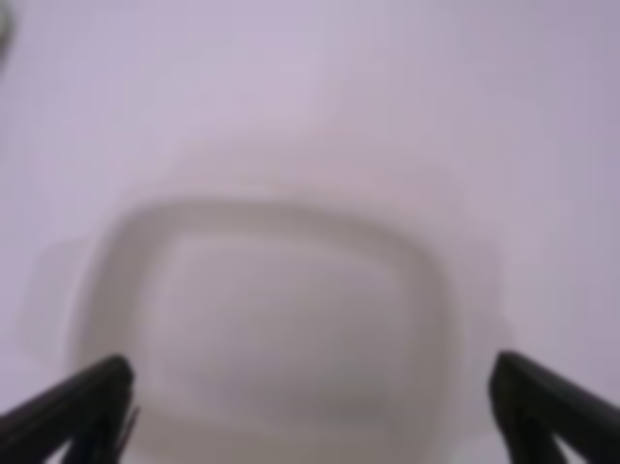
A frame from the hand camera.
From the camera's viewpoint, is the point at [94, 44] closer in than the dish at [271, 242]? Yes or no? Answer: No
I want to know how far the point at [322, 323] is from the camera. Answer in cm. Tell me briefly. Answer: Its depth is about 21.7 centimetres.
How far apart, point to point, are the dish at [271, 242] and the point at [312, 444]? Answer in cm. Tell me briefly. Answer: approx 11.3 centimetres
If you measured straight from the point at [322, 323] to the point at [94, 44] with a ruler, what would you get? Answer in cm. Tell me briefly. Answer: That's roughly 24.6 centimetres.
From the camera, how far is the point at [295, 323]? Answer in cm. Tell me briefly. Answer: 21.7 centimetres, roughly.
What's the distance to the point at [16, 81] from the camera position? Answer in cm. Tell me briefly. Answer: The depth is 25.5 centimetres.
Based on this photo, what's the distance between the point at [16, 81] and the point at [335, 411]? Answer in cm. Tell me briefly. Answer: 29.7 centimetres or so.
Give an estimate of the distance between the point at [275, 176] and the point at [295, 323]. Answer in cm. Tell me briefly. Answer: It comes to 9.2 centimetres.
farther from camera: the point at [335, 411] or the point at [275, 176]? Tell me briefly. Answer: The farther one is the point at [275, 176].
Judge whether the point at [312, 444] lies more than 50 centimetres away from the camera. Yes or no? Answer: No
